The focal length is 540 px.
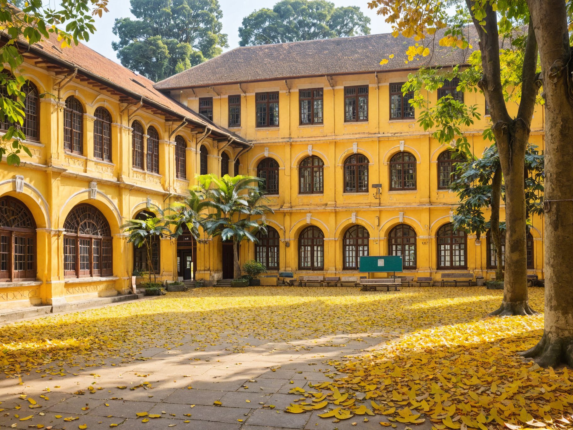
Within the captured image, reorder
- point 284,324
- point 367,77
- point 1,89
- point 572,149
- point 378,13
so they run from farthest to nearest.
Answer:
1. point 367,77
2. point 1,89
3. point 284,324
4. point 378,13
5. point 572,149

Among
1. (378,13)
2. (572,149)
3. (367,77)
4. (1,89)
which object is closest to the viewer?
(572,149)

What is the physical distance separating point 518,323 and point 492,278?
1560 centimetres

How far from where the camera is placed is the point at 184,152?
2434cm

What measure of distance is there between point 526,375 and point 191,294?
16185 millimetres

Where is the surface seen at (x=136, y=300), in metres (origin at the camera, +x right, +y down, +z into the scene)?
(-5.24, 2.98, 18.58)

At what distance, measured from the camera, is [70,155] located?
16.7m

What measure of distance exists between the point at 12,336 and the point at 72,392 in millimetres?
5334

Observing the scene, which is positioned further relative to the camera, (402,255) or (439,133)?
(402,255)

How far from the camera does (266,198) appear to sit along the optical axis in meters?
27.4

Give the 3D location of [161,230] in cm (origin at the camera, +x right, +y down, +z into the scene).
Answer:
(-461, 57, 1973)

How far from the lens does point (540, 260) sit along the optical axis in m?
24.6

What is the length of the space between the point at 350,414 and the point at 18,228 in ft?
41.9

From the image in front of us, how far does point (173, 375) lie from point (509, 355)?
441 cm

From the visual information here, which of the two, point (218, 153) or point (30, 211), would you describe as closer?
point (30, 211)

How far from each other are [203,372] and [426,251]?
20.4m

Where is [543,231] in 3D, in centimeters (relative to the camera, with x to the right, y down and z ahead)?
(1207, 75, 2542)

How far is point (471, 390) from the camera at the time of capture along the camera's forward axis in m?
5.46

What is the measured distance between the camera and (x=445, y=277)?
83.5ft

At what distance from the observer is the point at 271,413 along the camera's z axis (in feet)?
17.0

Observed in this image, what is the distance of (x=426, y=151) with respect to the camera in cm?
2609

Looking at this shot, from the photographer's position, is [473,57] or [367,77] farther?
[367,77]

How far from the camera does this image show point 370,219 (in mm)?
26499
